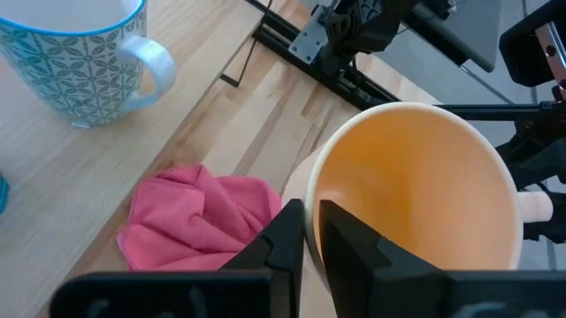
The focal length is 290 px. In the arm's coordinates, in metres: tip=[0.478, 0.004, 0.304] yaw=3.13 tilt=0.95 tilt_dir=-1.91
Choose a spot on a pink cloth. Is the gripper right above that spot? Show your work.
Pink cloth: at (199, 213)
Spot straight below the gripper: (224, 272)
Offset right in the image ≈ -0.014 m
Offset up in the image ≈ 0.082 m
Image right, in the arm's axes = (cos(yaw), sin(yaw)) = (cos(3.13), sin(3.13)) = (-1.000, 0.012)
Image up, in the arm's axes = (-sin(yaw), cos(yaw)) = (-0.012, -1.000)
Move = offset right × image right + offset up × image up = -0.014 × (-1.000, 0.012) + 0.082 × (-0.012, -1.000) = (0.013, -0.082) m
Target = tip + move = (0.478, 0.004) + (0.013, -0.082) = (0.491, -0.078) m
Length of the move = √(0.013² + (-0.082)²) = 0.083 m
Lined up (within 0.02 m)? 0.083 ≥ 0.02, so no
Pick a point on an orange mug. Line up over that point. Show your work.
Orange mug: at (409, 168)
Spot straight below the gripper: (224, 272)
Offset right in the image ≈ 0.058 m
Offset up in the image ≈ 0.033 m
Image right, in the arm's axes = (cos(yaw), sin(yaw)) = (cos(3.13), sin(3.13)) = (-1.000, 0.012)
Image up, in the arm's axes = (-sin(yaw), cos(yaw)) = (-0.012, -1.000)
Move = offset right × image right + offset up × image up = 0.058 × (-1.000, 0.012) + 0.033 × (-0.012, -1.000) = (-0.058, -0.032) m
Target = tip + move = (0.478, 0.004) + (-0.058, -0.032) = (0.420, -0.028) m
Length of the move = √((-0.058)² + (-0.032)²) = 0.066 m
Lined up before the move (within 0.02 m)? 0.066 ≥ 0.02, so no
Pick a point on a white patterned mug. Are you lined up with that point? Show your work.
White patterned mug: at (77, 49)
Spot straight below the gripper: (224, 272)
Offset right in the image ≈ -0.111 m
Offset up in the image ≈ 0.085 m
Image right, in the arm's axes = (cos(yaw), sin(yaw)) = (cos(3.13), sin(3.13)) = (-1.000, 0.012)
Image up, in the arm's axes = (-sin(yaw), cos(yaw)) = (-0.012, -1.000)
Move = offset right × image right + offset up × image up = -0.111 × (-1.000, 0.012) + 0.085 × (-0.012, -1.000) = (0.110, -0.086) m
Target = tip + move = (0.478, 0.004) + (0.110, -0.086) = (0.588, -0.082) m
Length of the move = √(0.110² + (-0.086)²) = 0.140 m
Lined up (within 0.02 m)? 0.140 ≥ 0.02, so no
